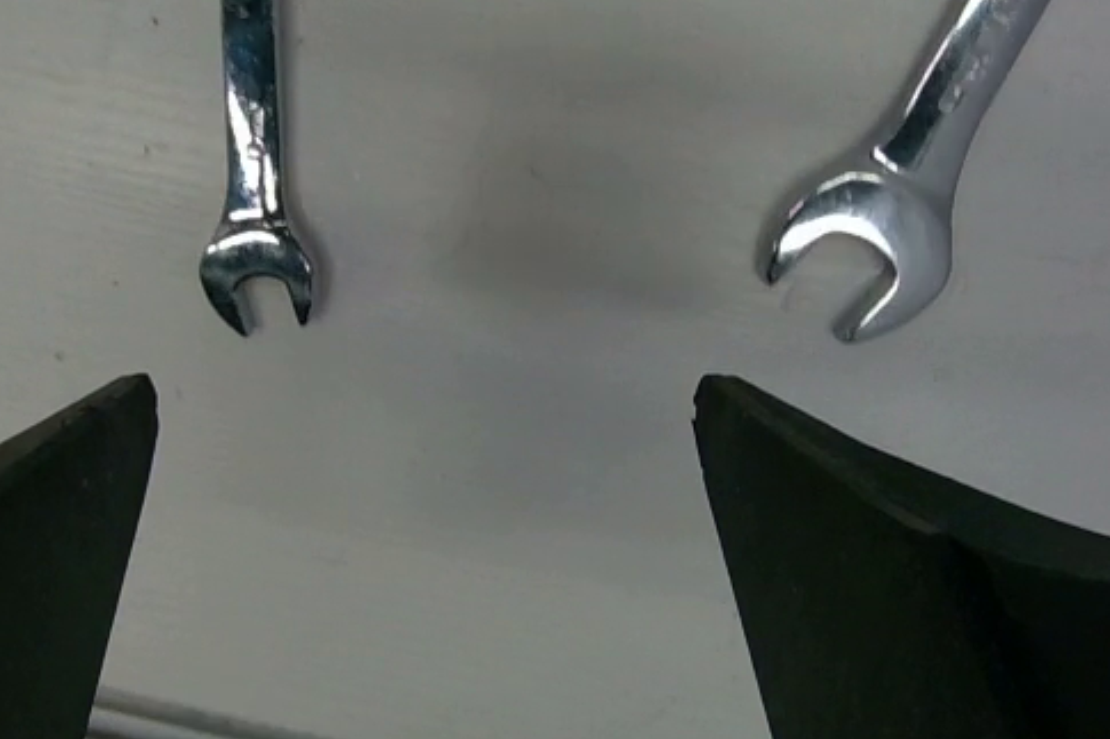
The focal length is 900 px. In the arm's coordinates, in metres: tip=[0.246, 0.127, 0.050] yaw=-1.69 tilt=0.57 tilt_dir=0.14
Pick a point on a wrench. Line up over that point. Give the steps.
Wrench: at (886, 195)
Spot straight below the gripper: (467, 279)
Offset right in the picture ≈ 0.089 m
Offset up in the picture ≈ 0.023 m
Picture right, in the arm's axes = (cos(yaw), sin(yaw)) = (cos(-1.69), sin(-1.69)) = (-0.119, -0.993)
Picture up, in the arm's axes = (-sin(yaw), cos(yaw)) = (0.993, -0.119)
Move = offset right × picture right + offset up × picture up = 0.089 × (-0.119, -0.993) + 0.023 × (0.993, -0.119) = (0.012, -0.091) m
Target = tip + move = (0.246, 0.127) + (0.012, -0.091) = (0.258, 0.036) m
Distance to move = √(0.012² + (-0.091)²) = 0.092 m
Lined up to begin with (within 0.02 m)? 0.092 ≥ 0.02, so no
